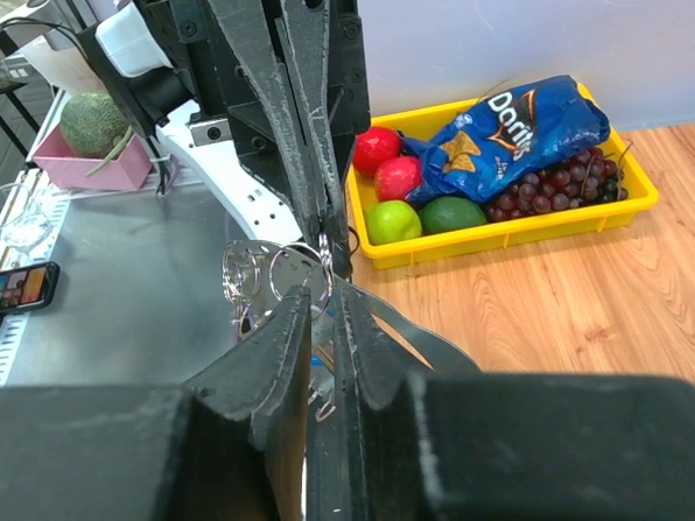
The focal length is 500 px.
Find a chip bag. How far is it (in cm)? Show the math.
Pixel: (535, 124)
Opposite edges: (424, 180), (586, 99)
Size in the image = √((586 − 424)² + (180 − 99)²) = 181 px
Actual size ≈ 22.3 cm
Distance from the camera = focal length × actual size ÷ size in the image = 500 × 22.3 ÷ 181 = 61.6 cm
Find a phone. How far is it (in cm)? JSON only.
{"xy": [16, 290], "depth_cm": 73.1}
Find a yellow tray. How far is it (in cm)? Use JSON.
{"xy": [594, 218], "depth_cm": 61.3}
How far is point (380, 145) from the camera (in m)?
0.715
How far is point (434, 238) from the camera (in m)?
0.620
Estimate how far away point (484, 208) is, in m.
0.657
